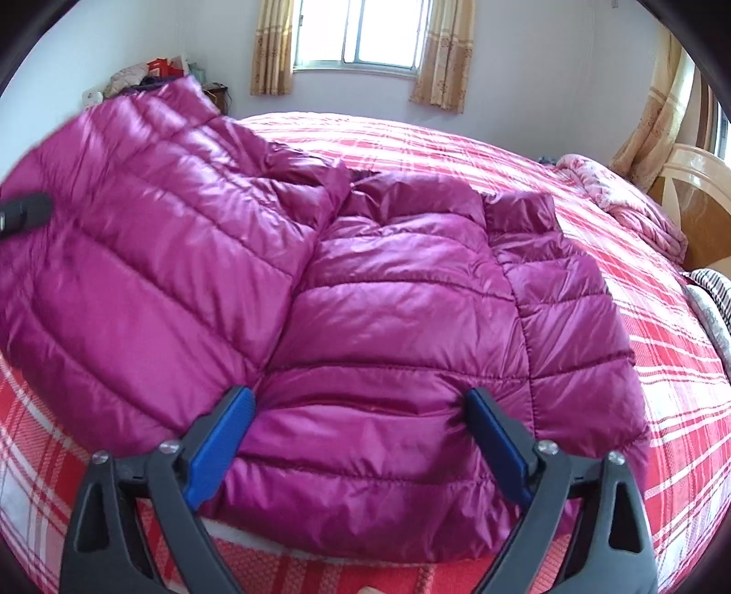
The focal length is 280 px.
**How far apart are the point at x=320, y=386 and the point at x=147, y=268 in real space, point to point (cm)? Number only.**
9.3

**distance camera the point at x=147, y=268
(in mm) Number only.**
96

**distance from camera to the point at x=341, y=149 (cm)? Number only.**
48.9

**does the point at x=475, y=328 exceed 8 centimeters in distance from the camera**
Yes

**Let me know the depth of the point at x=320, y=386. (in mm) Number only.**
116

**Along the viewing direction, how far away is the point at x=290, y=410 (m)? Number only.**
0.109

